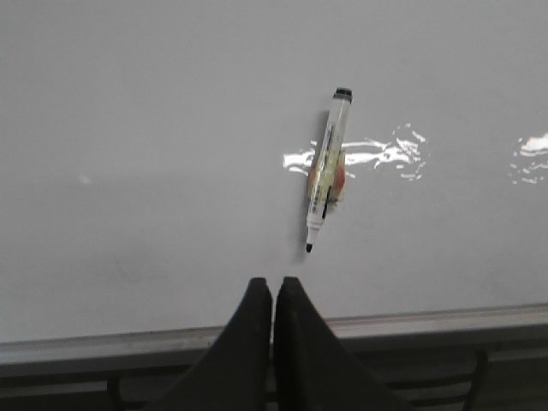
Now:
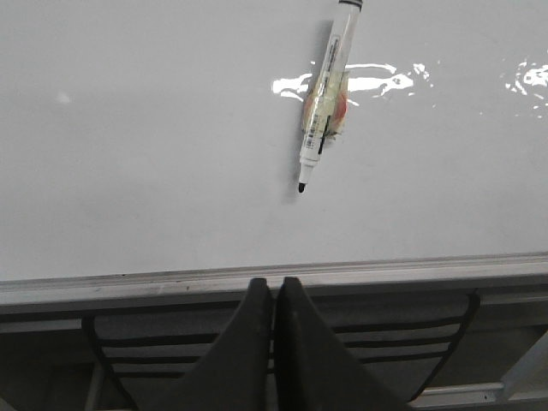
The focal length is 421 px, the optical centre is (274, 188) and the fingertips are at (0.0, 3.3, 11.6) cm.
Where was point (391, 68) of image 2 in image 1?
[382, 145]
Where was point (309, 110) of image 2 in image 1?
[313, 182]
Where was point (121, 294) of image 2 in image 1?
[149, 350]
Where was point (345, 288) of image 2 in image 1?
[353, 341]
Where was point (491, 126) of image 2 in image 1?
[474, 192]
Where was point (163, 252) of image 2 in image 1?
[186, 309]
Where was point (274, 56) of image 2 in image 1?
[281, 138]
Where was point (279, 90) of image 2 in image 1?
[288, 164]
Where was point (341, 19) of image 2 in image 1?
[335, 110]
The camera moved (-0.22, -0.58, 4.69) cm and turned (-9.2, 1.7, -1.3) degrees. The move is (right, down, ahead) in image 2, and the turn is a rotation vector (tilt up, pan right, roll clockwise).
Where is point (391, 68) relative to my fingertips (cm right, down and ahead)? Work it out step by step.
In image 1: (382, 145)
Lens distortion: small
Without the rotation = (382, 145) rotated by (9.2, -1.7, 1.3) degrees = (373, 78)
Parallax in x = 373 - 391 = -18 px
Pixels from centre = 373 - 274 = 99 px
Depth = (focal length × move right - pixels from centre × move ahead) / parallax = (421 × (-0.22) - 99 × 4.69) / (-18) = (-92.62 - 464.31) / (-18) = -556.93 / (-18) = 30.9 cm
Right of the camera = (x - centre x) × depth / focal length = (391 - 274) × 30.9 / 421 = 8.6 cm
Down from the camera = (y - centre y) × depth / focal length = (68 - 188) × 30.9 / 421 = -8.8 cm
Offset = (right, down, depth) - fingertips = (8.6, -8.8, 30.9) - (0.0, 3.3, 11.6) = (8.6, -12.1, 19.3) cm
Between the fingers? no
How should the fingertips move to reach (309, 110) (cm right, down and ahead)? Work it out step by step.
In image 1: (313, 182)
Lens distortion: small
Without the rotation = (313, 182) rotated by (9.2, -1.7, 1.3) degrees = (302, 114)
Parallax in x = 302 - 309 = -7 px, too small to triangulate
Estimated depth ≈ 28.8 cm
Right of the camera = (x - centre x) × depth / focal length = (309 - 274) × 28.8 / 421 = 2.4 cm
Down from the camera = (y - centre y) × depth / focal length = (110 - 188) × 28.8 / 421 = -5.3 cm
Offset = (right, down, depth) - fingertips = (2.4, -5.3, 28.8) - (0.0, 3.3, 11.6) = (2.4, -8.6, 17.2) cm
Between the fingers? no
